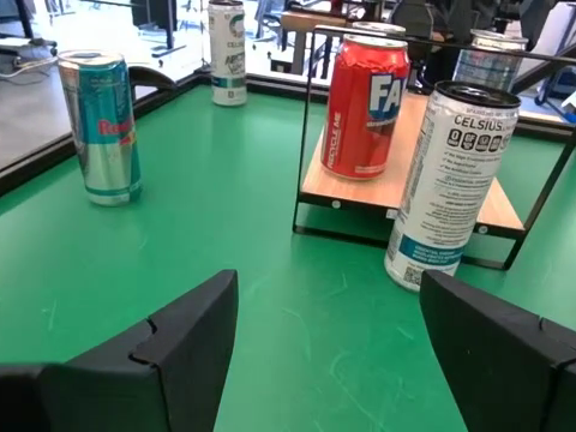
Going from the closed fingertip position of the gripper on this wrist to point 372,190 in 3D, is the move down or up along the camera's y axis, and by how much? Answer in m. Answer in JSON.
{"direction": "up", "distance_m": 0.044}

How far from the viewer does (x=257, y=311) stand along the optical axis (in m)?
0.283

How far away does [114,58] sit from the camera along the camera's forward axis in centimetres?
32.6

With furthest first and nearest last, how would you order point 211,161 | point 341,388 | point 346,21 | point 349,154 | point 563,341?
point 346,21, point 211,161, point 349,154, point 341,388, point 563,341

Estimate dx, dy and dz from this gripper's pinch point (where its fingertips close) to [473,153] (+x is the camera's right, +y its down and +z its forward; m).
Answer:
(0.105, -0.060, 0.134)

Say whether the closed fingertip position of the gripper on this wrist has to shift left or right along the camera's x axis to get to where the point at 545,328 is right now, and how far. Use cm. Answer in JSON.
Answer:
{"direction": "right", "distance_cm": 3.5}

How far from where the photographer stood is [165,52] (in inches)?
152.63

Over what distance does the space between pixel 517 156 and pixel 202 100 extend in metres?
0.525

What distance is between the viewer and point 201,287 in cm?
9.3

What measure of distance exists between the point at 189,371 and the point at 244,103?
64.9cm

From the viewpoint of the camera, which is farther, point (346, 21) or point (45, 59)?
point (45, 59)

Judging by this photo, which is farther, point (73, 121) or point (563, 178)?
point (563, 178)

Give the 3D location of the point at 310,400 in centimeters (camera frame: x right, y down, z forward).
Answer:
(1.3, 10.8, 22.6)

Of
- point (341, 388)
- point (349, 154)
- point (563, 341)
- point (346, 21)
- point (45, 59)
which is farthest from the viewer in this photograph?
point (45, 59)

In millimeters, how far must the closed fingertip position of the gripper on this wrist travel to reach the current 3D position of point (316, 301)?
194

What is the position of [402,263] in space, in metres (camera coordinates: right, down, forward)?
(0.091, 0.038, 0.306)

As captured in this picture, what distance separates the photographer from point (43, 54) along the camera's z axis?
3455 mm

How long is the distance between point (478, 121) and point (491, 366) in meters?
0.197

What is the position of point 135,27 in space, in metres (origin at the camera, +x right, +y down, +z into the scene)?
(-1.761, -2.174, 4.483)

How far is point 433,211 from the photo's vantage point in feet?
0.890

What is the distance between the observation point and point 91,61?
315 millimetres

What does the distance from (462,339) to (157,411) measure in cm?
6.3

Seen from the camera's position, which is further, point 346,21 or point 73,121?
point 346,21

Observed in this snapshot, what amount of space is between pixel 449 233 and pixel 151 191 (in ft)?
0.963

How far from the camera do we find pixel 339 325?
278 mm

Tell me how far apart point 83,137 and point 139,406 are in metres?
0.338

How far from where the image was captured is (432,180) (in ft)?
0.861
